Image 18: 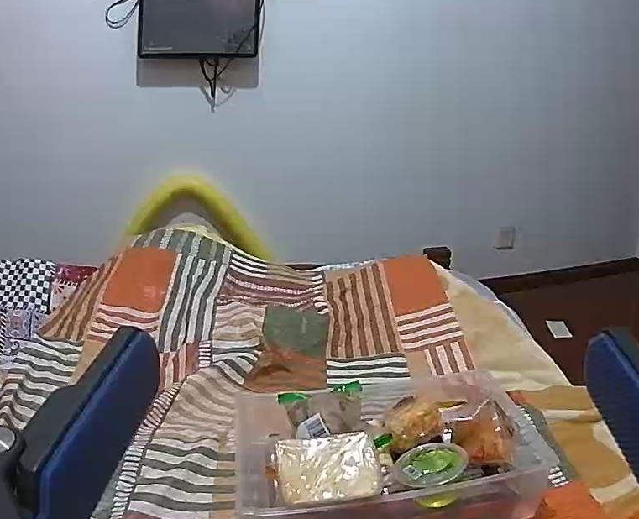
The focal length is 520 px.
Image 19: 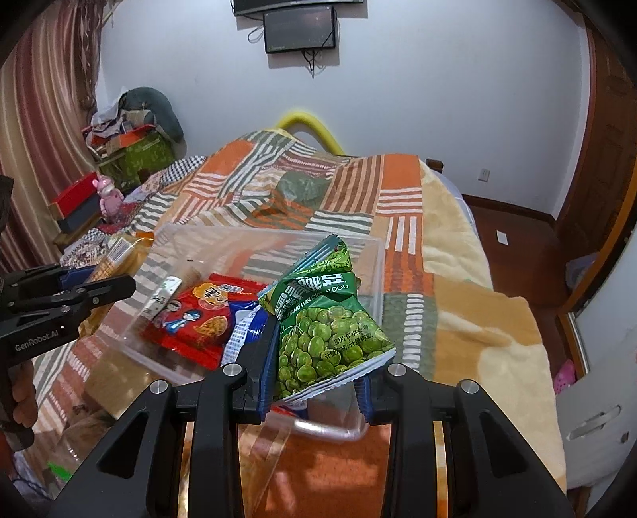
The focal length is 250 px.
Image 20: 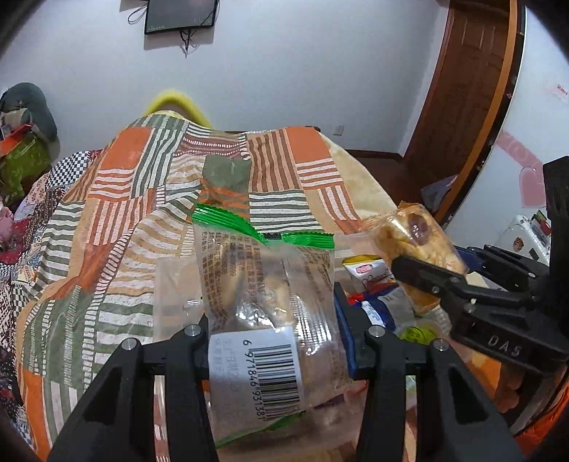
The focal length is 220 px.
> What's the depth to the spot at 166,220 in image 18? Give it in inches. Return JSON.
{"result_in": 69.5}
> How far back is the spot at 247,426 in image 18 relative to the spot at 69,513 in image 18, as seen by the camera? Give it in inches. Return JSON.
{"result_in": 15.1}
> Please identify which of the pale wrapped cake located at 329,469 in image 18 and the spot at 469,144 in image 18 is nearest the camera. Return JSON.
{"result": "pale wrapped cake located at 329,469 in image 18"}
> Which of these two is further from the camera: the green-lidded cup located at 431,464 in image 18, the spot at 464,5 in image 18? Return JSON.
{"result": "spot at 464,5 in image 18"}
